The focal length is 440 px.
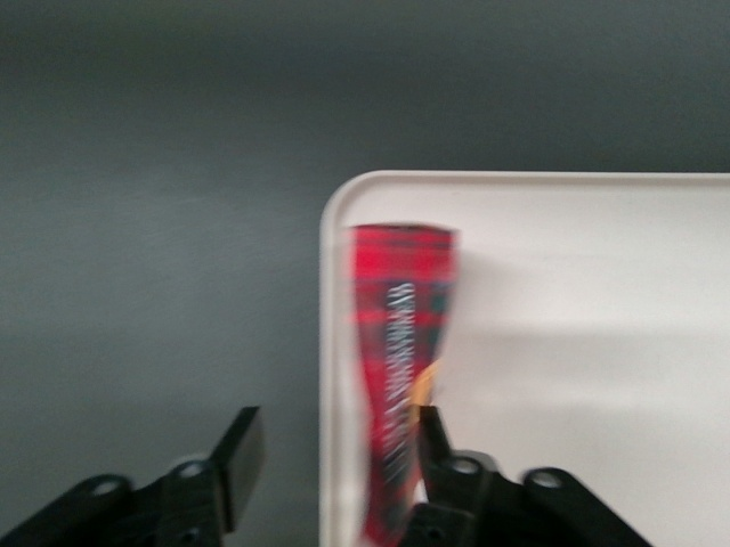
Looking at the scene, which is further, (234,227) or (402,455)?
(234,227)

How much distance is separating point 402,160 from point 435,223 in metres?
0.044

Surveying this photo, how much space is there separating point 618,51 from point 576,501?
27.4cm

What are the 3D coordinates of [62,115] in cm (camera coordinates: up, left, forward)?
(10.1, 18.9, 27.1)

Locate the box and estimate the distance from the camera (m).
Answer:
(400, 331), 0.155 m

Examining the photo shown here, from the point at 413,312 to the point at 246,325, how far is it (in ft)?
0.480

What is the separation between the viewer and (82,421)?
0.889 feet

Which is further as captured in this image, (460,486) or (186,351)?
(186,351)

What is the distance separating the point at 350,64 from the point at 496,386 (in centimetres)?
21.4

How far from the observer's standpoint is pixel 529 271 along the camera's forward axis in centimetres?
26.4

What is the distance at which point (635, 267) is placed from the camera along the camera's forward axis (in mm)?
264

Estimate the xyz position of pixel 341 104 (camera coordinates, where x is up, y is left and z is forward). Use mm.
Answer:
(107, 16, 268)

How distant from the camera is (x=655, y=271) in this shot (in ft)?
0.864

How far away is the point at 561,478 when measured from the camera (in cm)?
10.4

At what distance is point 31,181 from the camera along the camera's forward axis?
271 millimetres

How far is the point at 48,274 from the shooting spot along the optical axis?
0.271m

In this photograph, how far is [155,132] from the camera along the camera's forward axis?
270 mm

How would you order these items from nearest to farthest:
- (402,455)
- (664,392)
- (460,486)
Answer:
1. (460,486)
2. (402,455)
3. (664,392)
